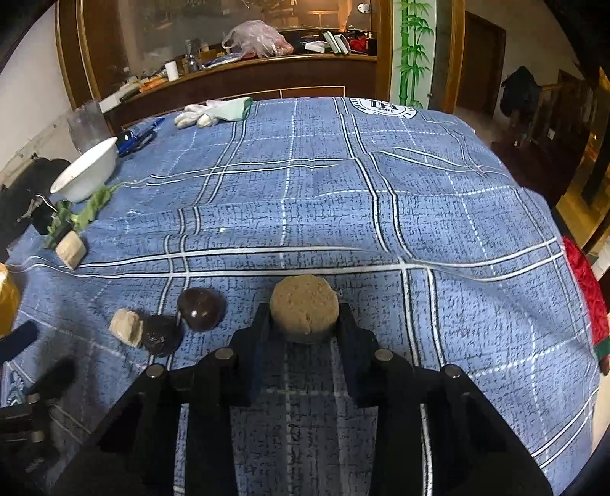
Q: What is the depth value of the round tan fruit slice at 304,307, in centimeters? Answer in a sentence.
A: In camera coordinates, the round tan fruit slice at 304,307 has a depth of 10.3 centimeters.
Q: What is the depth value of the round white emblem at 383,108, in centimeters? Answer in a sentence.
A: In camera coordinates, the round white emblem at 383,108 has a depth of 33.7 centimeters.
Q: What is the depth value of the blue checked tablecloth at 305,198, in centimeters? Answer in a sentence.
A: In camera coordinates, the blue checked tablecloth at 305,198 has a depth of 18.5 centimeters.
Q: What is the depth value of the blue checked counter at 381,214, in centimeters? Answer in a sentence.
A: In camera coordinates, the blue checked counter at 381,214 has a depth of 16.8 centimeters.
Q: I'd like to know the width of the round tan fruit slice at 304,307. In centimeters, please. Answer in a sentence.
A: To fit around the round tan fruit slice at 304,307, the fingers should spread 3.2 centimeters.
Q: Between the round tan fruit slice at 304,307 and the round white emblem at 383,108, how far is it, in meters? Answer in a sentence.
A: Going straight from the round white emblem at 383,108 to the round tan fruit slice at 304,307 covers 0.388 meters.
